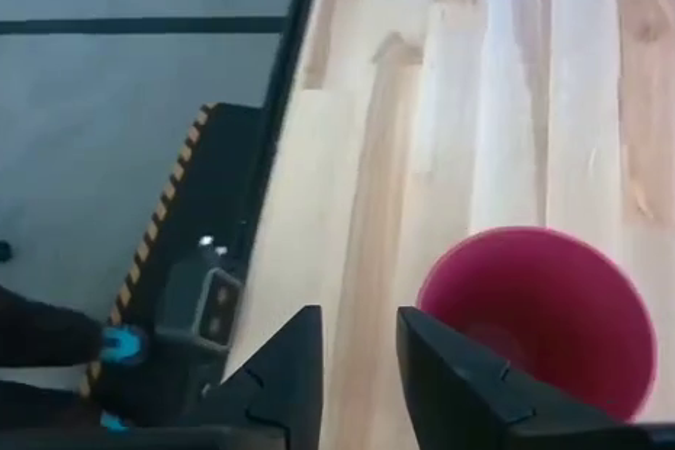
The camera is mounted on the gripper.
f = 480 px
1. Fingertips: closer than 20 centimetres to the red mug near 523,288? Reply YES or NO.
YES
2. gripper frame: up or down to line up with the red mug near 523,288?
down
